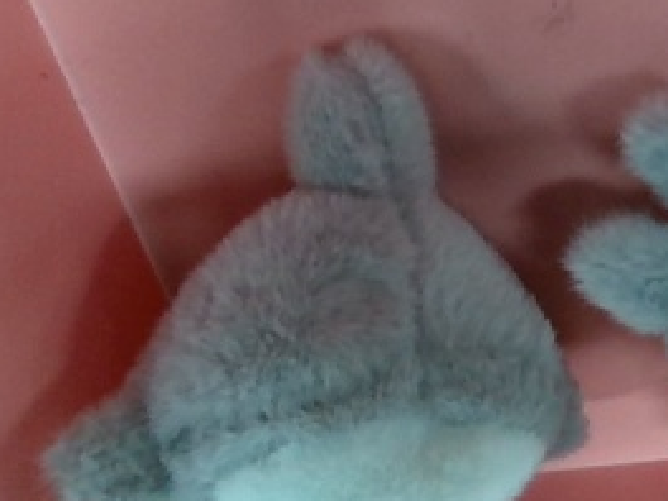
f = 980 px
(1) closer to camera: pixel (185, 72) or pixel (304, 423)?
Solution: Should be pixel (304, 423).
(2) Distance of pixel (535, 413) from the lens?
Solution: 19.7 centimetres or so.
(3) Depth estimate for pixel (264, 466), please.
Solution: 18.3 centimetres, roughly.
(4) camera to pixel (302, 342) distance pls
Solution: 18.5 centimetres or so.
